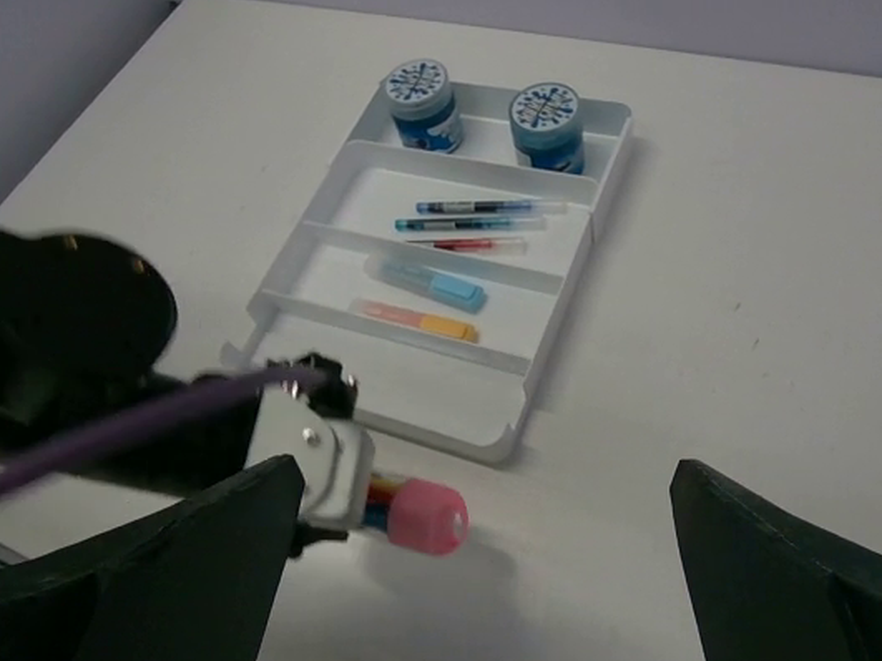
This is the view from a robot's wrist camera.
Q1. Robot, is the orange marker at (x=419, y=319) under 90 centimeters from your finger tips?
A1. yes

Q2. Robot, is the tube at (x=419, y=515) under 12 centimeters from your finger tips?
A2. no

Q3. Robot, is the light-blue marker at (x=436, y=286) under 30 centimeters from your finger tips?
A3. no

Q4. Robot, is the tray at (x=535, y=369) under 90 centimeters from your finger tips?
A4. yes

